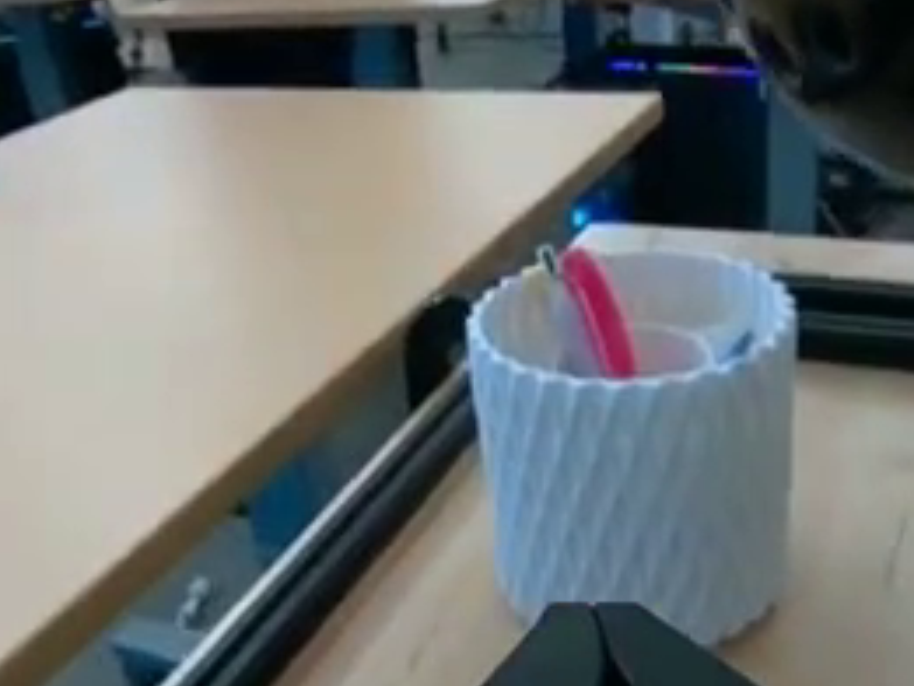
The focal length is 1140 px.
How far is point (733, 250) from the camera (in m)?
0.733
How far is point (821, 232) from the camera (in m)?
2.128
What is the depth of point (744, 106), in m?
2.015
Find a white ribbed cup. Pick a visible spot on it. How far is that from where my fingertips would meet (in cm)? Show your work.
Where the fingertips would meet: at (606, 655), depth: about 11.0 cm
White ribbed cup: at (639, 467), depth: about 36.8 cm
Ahead = object depth - fingertip depth = 36.8 - 11.0 = 25.8 cm
Right of the fingertips: about 3.5 cm
Down from the fingertips: about -1.6 cm
Distance = sqrt(ahead^2 + right^2 + down^2) = sqrt(25.8^2 + 3.5^2 + (-1.6)^2) = 26.1 cm
